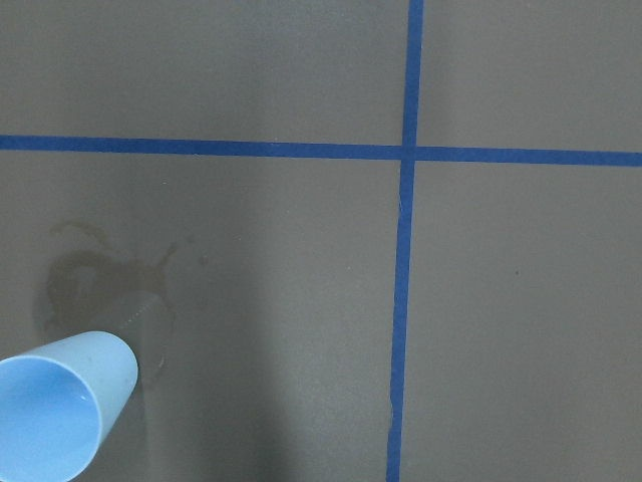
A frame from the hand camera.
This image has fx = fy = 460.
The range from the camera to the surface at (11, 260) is 32 cm.
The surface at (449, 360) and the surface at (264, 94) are 23 cm apart.
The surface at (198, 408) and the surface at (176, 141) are 19 cm apart.
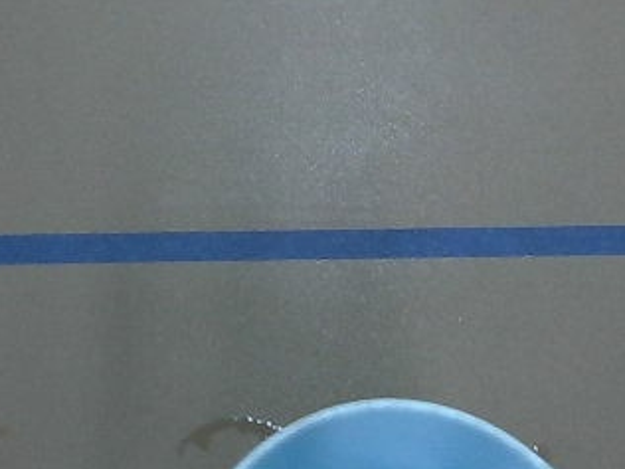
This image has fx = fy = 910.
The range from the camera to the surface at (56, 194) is 29 cm.
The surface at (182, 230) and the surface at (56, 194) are 4 cm apart.
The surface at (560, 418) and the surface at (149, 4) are 20 cm apart.
